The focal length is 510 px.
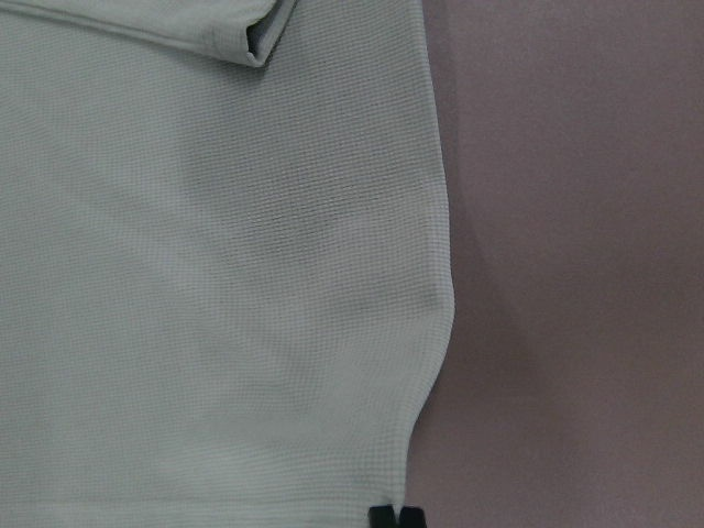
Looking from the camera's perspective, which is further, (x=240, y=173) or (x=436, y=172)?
(x=240, y=173)

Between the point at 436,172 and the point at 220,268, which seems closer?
the point at 436,172

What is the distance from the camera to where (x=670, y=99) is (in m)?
0.210

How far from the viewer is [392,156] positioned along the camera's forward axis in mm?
228

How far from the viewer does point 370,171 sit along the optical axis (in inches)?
9.08

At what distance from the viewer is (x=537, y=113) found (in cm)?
22.0

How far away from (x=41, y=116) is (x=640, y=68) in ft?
0.937

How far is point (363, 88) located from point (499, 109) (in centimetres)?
6.1

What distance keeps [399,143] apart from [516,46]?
0.065 metres

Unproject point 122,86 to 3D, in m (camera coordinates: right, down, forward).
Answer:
(-0.115, -0.088, 0.254)

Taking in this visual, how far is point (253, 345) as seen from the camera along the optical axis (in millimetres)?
240

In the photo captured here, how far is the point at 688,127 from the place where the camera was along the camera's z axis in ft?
0.685

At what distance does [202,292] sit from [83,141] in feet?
0.329

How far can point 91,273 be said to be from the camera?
0.839 ft

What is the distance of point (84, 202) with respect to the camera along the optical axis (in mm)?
257

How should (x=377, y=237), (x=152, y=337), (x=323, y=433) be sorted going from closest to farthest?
(x=323, y=433), (x=377, y=237), (x=152, y=337)

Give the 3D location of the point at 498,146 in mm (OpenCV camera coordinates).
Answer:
(64, -51, 223)

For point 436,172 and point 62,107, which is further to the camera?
point 62,107

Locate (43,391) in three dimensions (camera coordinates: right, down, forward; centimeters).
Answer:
(-16.0, 6.6, 26.1)

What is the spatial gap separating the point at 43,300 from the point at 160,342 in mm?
69

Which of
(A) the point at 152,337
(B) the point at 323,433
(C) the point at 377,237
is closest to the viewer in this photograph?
(B) the point at 323,433

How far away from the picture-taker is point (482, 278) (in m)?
0.223

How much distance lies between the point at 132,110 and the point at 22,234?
8.8 centimetres
